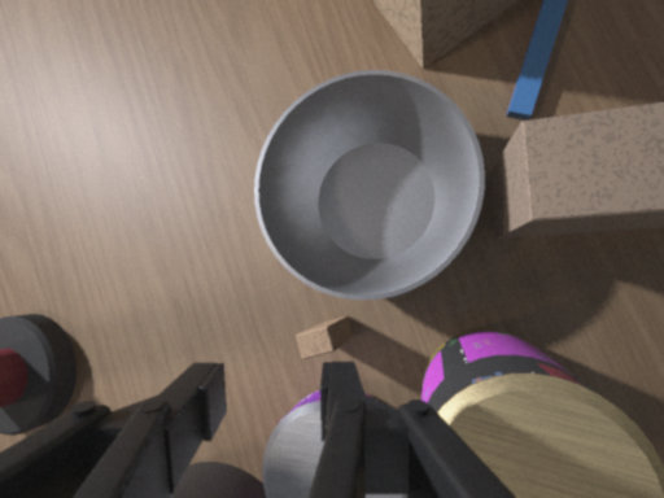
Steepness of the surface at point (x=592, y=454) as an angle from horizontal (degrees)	0
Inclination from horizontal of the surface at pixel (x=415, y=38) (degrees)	90
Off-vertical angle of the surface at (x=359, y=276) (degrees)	30
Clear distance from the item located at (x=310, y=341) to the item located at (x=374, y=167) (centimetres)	1.6
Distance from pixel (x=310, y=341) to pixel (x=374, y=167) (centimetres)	11.5
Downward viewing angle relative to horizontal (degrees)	75
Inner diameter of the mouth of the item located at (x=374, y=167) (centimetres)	11.4
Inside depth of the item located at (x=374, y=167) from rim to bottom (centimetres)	4.8
